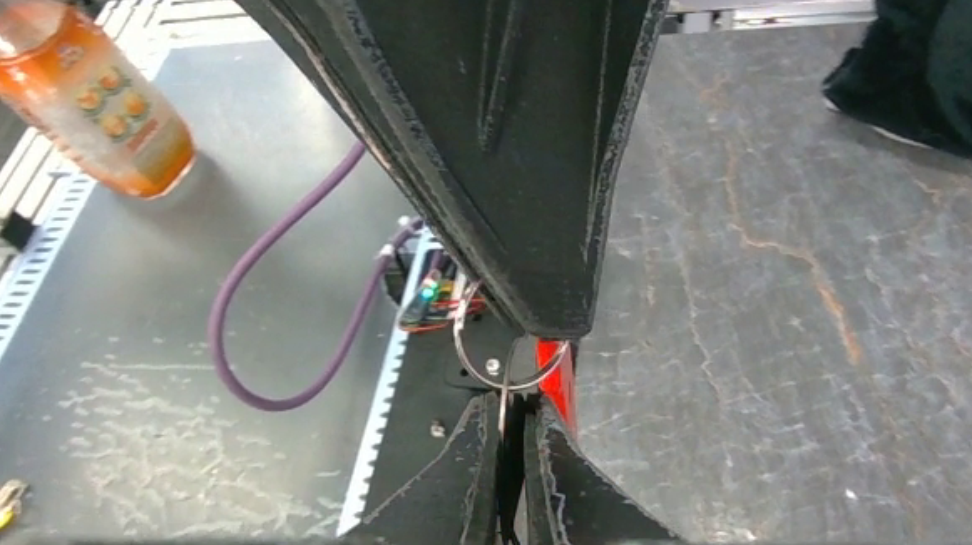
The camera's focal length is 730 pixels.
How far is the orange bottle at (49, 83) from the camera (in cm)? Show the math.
Actual span ≈ 8.6 cm
Endpoints: (22, 115), (97, 27)
Apparent span = √((97 - 22)² + (115 - 27)²) = 116 px
Distance = focal length × actual span / apparent span = 730 × 8.6 / 116 = 54.1 cm
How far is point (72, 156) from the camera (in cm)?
57.5
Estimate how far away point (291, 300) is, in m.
0.54
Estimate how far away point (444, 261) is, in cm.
52.4
